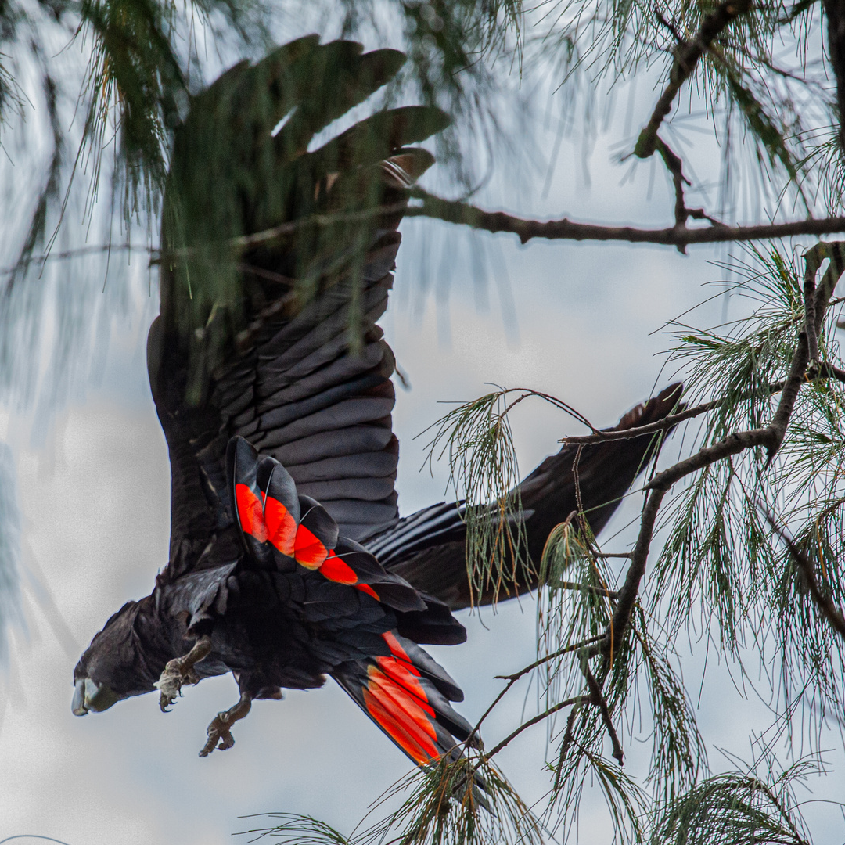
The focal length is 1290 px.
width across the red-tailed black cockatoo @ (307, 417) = 0.60 m
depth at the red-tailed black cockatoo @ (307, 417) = 1.29 m
